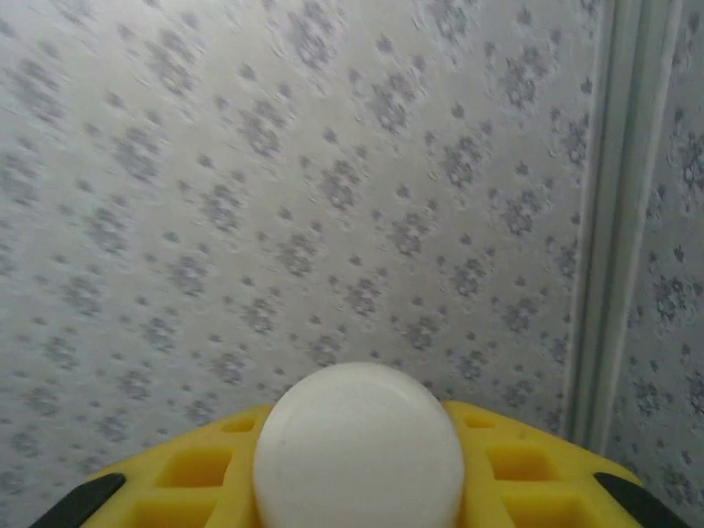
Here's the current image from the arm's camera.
Operator: Can you see whether the spot at pixel (333, 118) or the spot at pixel (356, 295) is farther from the camera?
Robot: The spot at pixel (356, 295).
Operator: How far away does the spot at pixel (383, 132) sit from the point where this was shot, in cm?
Robot: Approximately 38.7 cm.
Operator: Compare the depth of the spot at pixel (344, 76) and the spot at pixel (210, 231); which is closer to the camera?
Robot: The spot at pixel (344, 76).
Operator: What is the distance between the camera and the spot at pixel (43, 239), in cm?
Robot: Approximately 41.4 cm.
Operator: How far into the scene is the spot at pixel (382, 124), counting from the camera, in cm?
Robot: Approximately 38.4 cm.
Operator: How far is the spot at pixel (333, 118) located from the spot at pixel (383, 132), in cm?
Robot: Approximately 4.6 cm.
